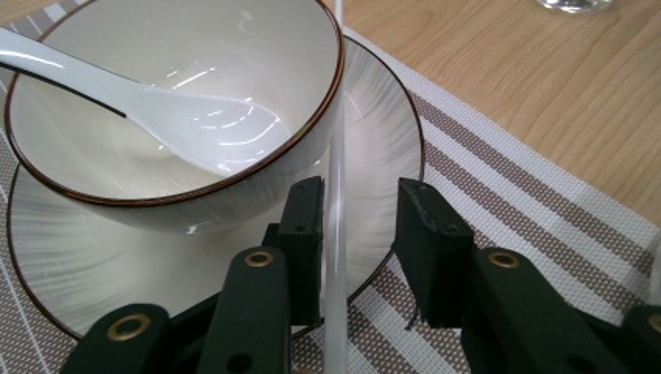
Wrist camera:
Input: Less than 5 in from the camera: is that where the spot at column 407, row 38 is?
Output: No
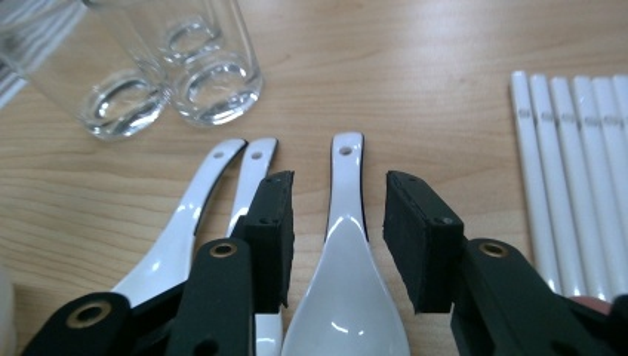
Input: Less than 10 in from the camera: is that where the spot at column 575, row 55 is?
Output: Yes
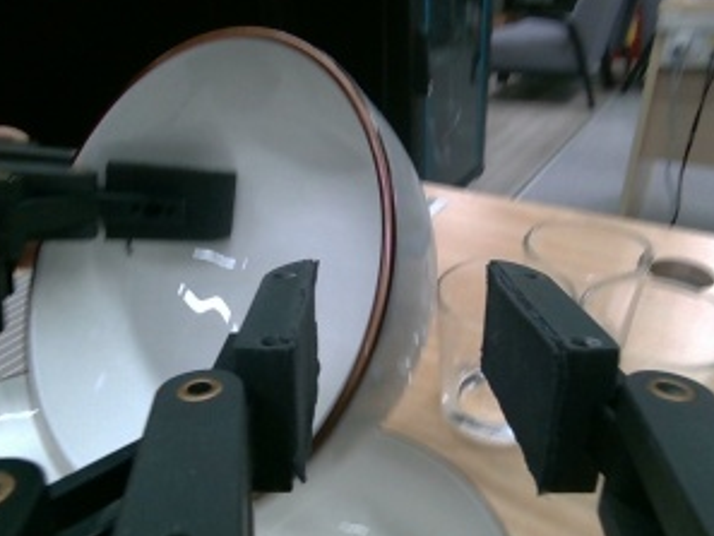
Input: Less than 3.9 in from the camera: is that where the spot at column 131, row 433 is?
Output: No
